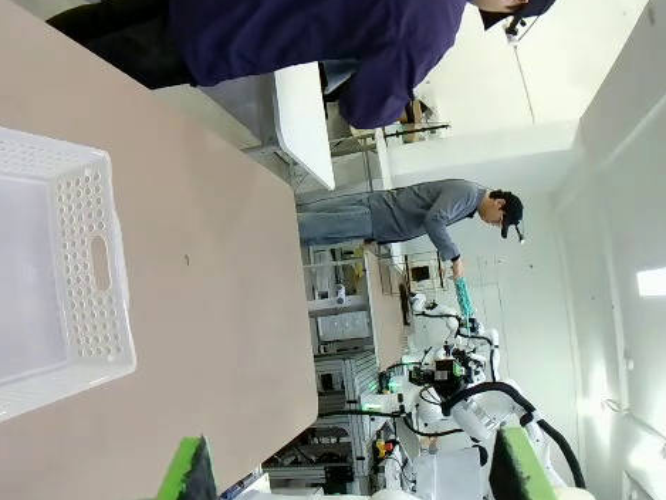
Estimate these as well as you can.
which one closer to camera, point <587, 58> or point <388, 387>? Point <388, 387>.
Which is at a greater distance from the camera, point <602, 239> or point <651, 58>? Farther: point <602, 239>
Check if point <267, 287> is closer to camera than point <236, 304>. Answer yes or no. No.
Compute the depth of point <298, 412> in camera coordinates. (Unit: cm) The camera is 106 cm from point <298, 412>.
How far is point <602, 239> located from point <298, 412> (cm)? Roughly 365 cm in a straight line.
